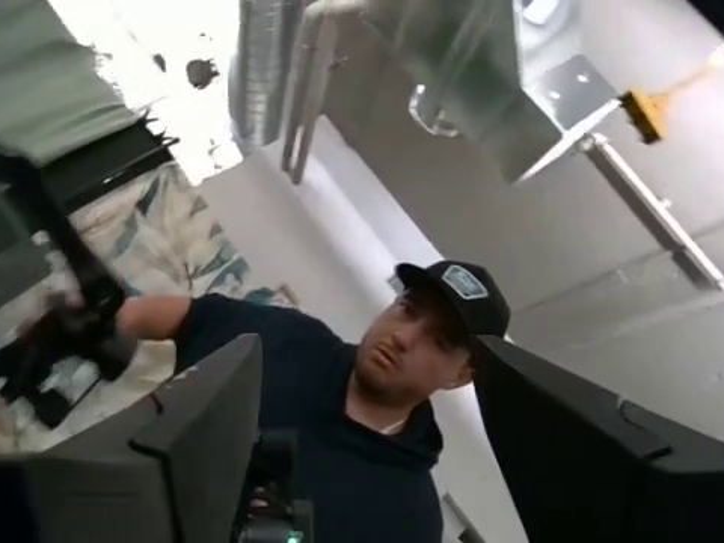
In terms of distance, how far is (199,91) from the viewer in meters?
3.839

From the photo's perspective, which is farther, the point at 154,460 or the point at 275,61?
the point at 275,61

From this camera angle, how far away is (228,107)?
12.820ft

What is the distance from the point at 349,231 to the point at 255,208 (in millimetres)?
710

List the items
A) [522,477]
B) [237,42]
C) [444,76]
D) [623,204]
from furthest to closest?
1. [237,42]
2. [623,204]
3. [444,76]
4. [522,477]

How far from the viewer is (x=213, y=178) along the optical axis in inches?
139.18

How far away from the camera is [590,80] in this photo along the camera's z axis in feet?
5.564

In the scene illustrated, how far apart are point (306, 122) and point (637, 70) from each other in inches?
72.56

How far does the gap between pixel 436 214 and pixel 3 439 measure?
283.9cm

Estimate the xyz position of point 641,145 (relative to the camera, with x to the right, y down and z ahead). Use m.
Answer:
(1.209, -0.546, 2.182)

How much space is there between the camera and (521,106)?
1702 millimetres

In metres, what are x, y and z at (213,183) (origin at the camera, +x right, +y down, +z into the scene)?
(-1.092, -0.645, 3.522)

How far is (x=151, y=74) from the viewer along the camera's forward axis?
3.603 metres

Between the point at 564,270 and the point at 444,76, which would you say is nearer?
the point at 444,76

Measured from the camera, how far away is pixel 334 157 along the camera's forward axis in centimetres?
380.1

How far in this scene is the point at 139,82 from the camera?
139.75 inches

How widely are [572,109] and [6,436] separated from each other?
2.342 metres

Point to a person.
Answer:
(376, 394)
